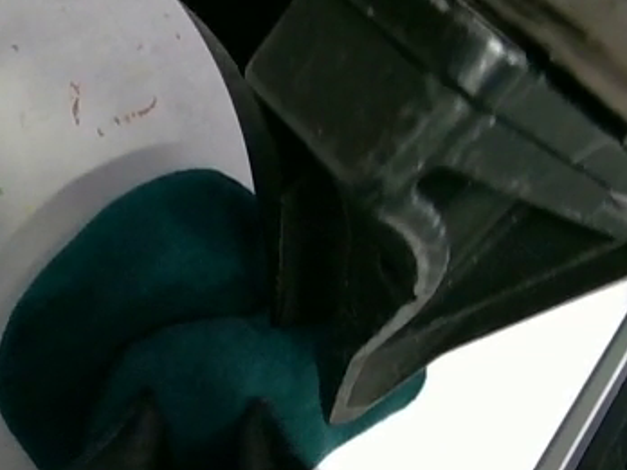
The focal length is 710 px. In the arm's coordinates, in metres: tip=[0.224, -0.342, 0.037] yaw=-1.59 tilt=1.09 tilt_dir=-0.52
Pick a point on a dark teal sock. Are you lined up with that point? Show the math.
Dark teal sock: pixel (152, 305)
Spot straight below the gripper: (132, 402)
Gap right in the image: about -0.007 m (measured in the arm's xy plane; from this camera angle, the point appears right of the landing spot)
Gap up in the image: about 0.023 m
Image right, in the arm's axes = (cos(yaw), sin(yaw)) = (cos(-1.59), sin(-1.59)) = (-0.019, -1.000)
Image up, in the arm's axes = (-sin(yaw), cos(yaw)) = (1.000, -0.019)
Move = gap right * image right + gap up * image up = -0.007 * (-0.019, -1.000) + 0.023 * (1.000, -0.019) = (0.023, 0.007) m
Target = tip + move = (0.224, -0.342) + (0.023, 0.007) = (0.247, -0.335) m
Length of the move = sqrt(0.023^2 + 0.007^2) = 0.024 m
Lined up (within 0.02 m)? 0.024 >= 0.02, so no
